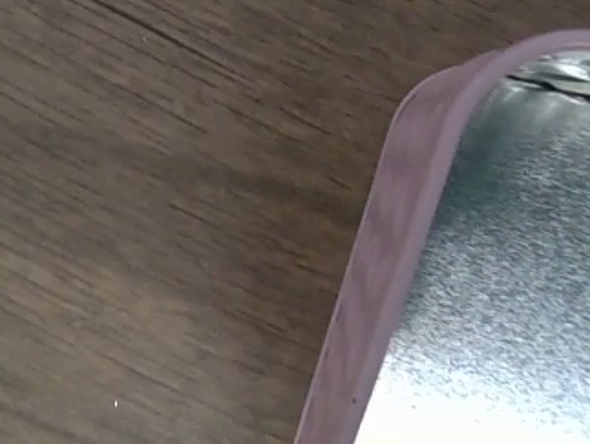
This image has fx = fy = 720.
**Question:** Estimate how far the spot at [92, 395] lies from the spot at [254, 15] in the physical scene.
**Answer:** Close to 74 millimeters.

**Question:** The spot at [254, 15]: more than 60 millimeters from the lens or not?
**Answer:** Yes

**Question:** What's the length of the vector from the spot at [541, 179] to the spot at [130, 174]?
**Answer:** It comes to 69 millimeters.

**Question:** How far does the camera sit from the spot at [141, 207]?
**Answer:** I'd say 126 millimeters.

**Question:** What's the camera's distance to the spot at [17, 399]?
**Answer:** Its depth is about 131 millimeters.

